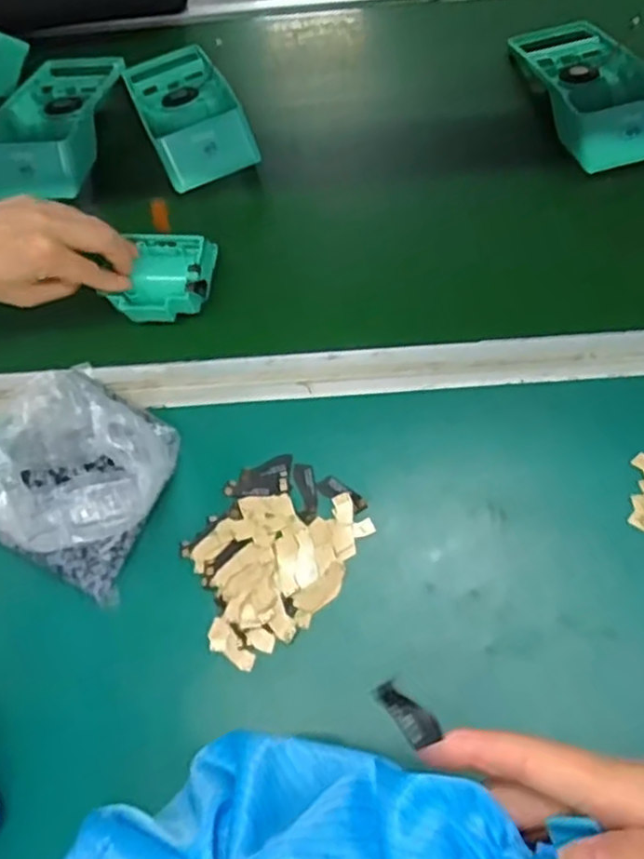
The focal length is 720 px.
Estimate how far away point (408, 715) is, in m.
0.297
